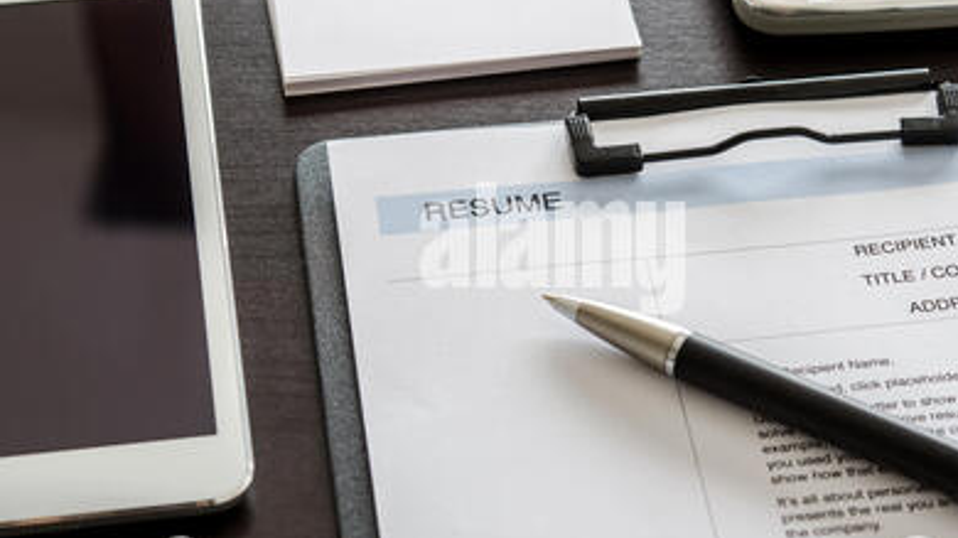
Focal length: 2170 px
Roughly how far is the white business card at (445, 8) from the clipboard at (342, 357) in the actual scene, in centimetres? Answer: 10.2
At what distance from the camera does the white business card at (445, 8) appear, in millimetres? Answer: 532
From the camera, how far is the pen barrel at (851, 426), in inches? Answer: 18.2
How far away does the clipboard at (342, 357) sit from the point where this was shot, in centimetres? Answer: 47.7
